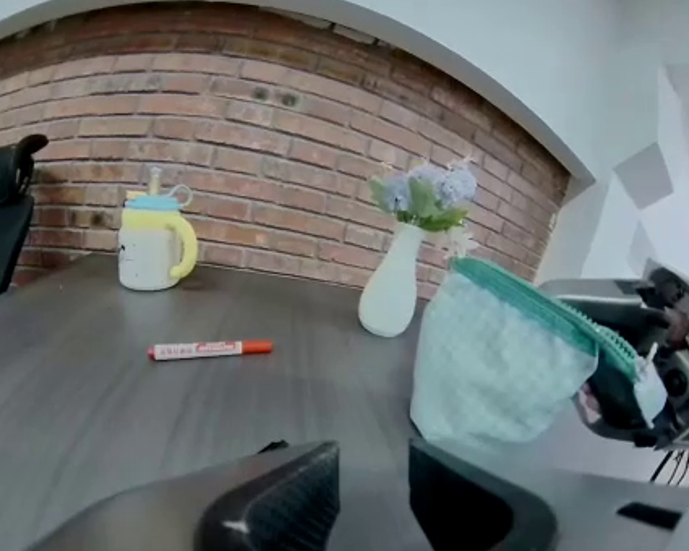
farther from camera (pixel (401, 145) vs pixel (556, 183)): pixel (556, 183)
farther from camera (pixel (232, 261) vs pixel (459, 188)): pixel (232, 261)
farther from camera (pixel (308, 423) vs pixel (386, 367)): pixel (386, 367)
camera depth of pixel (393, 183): 369 mm
